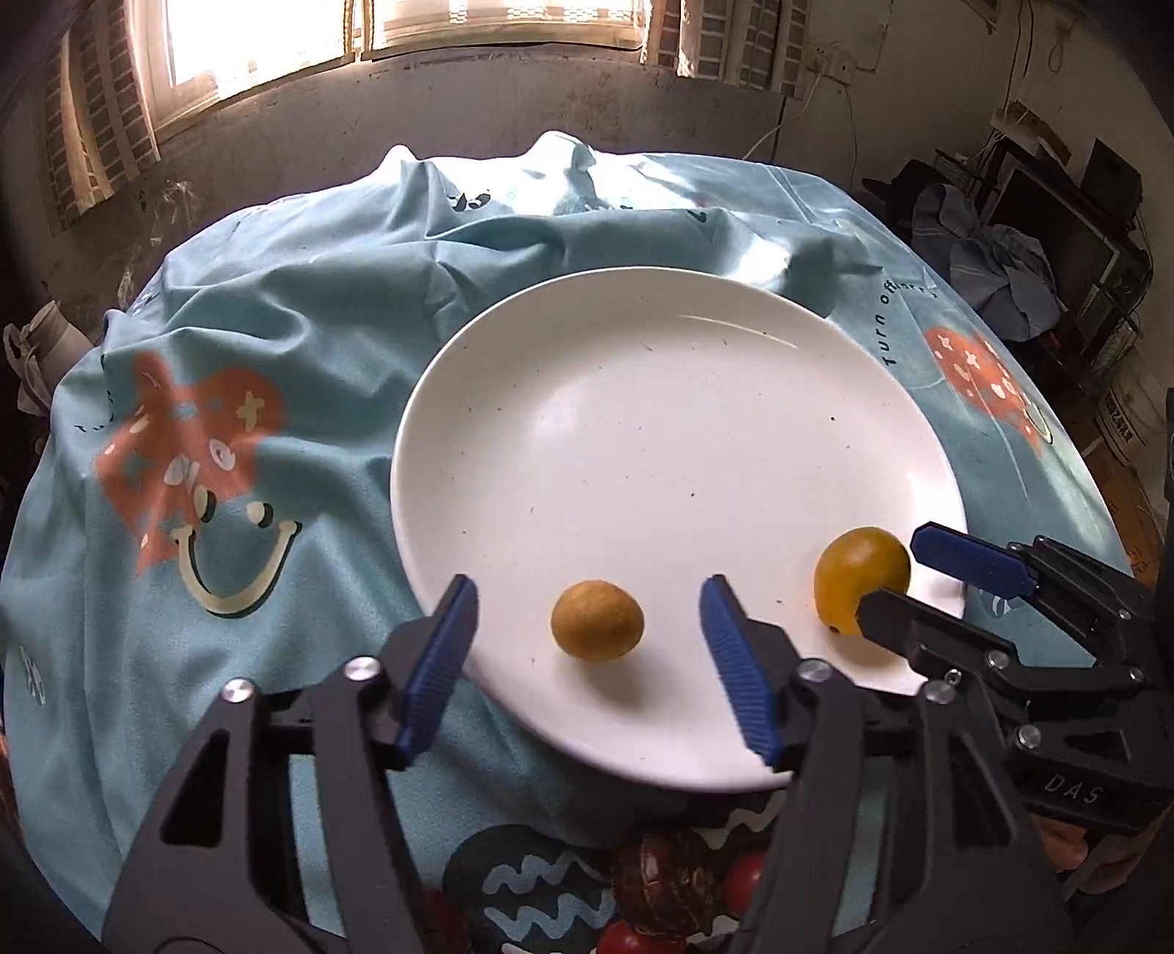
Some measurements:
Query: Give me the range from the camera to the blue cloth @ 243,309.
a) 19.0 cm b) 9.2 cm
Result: a) 19.0 cm
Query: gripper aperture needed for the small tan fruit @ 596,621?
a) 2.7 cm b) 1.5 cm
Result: a) 2.7 cm
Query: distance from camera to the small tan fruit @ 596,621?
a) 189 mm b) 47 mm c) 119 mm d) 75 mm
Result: c) 119 mm
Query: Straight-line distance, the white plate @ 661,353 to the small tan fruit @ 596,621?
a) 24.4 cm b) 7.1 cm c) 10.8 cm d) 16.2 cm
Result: d) 16.2 cm
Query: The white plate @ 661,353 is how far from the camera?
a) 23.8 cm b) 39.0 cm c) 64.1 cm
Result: a) 23.8 cm
